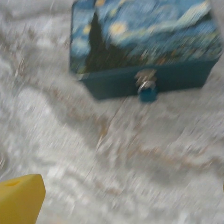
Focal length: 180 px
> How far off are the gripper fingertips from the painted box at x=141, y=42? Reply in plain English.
Straight-line range from the fingertips to the painted box at x=141, y=42: 16.0 cm.
